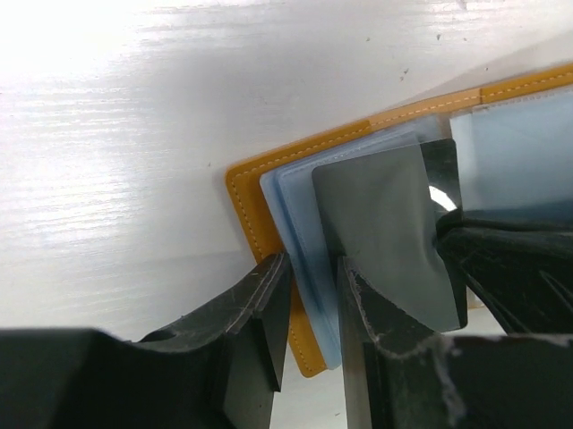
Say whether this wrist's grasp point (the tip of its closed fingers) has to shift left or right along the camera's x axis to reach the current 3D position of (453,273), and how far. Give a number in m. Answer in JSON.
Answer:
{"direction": "right", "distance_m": 0.058}

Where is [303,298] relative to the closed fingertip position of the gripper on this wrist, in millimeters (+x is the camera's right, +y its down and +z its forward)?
(-3, 16, 9)

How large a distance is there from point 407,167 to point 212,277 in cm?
8.6

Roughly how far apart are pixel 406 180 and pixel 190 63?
8.4 centimetres

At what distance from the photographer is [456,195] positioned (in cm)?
14.4

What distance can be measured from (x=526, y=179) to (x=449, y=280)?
50 millimetres

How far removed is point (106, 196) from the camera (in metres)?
0.14

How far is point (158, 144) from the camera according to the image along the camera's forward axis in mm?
134

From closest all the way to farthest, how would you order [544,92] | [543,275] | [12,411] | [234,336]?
1. [12,411]
2. [234,336]
3. [543,275]
4. [544,92]

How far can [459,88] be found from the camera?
0.15 meters

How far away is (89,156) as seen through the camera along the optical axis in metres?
0.13

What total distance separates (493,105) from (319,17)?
72 mm

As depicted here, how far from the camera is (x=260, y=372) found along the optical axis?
86 mm

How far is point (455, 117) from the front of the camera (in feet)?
0.46

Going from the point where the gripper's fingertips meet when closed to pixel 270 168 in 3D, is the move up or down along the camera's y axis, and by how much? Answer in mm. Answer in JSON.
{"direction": "up", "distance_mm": 35}

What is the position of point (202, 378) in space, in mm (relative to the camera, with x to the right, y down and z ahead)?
(-10, 20, 49)

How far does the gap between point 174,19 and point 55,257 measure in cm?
8.9

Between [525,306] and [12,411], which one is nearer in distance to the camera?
[12,411]

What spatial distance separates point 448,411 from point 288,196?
11.7cm

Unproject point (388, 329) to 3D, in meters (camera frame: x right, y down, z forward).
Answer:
(0.020, 0.023, 0.075)

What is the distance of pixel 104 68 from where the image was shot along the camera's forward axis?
124 millimetres

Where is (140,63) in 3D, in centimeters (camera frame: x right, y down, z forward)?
(-4.5, -4.7, 12.5)

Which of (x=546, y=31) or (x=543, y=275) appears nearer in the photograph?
(x=543, y=275)

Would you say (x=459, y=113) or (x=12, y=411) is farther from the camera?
(x=459, y=113)

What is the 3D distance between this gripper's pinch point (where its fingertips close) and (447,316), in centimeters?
6.6

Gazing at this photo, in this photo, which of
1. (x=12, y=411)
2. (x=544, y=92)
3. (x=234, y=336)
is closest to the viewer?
(x=12, y=411)

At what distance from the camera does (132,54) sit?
0.12 m
